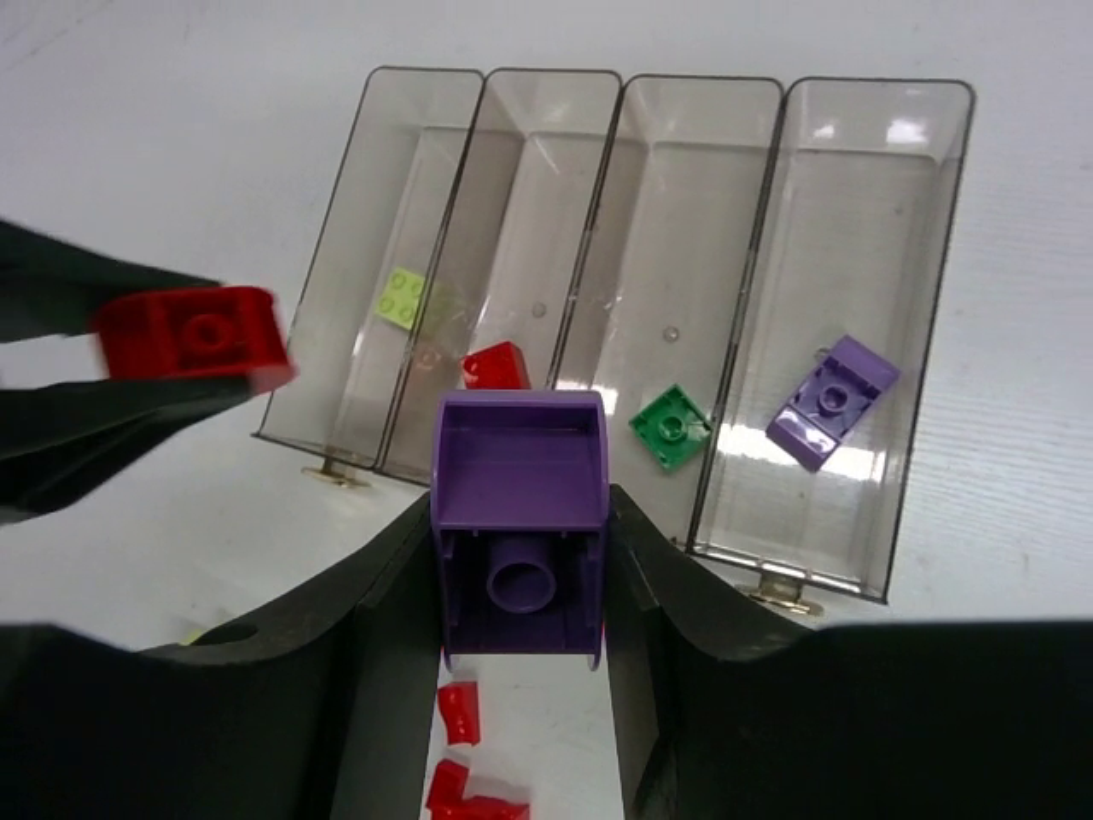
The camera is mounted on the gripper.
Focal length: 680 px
In the real scene, the green lego brick at (x=670, y=426) and the purple brick at (x=813, y=422) are separated by 6.9 centimeters, point to point.
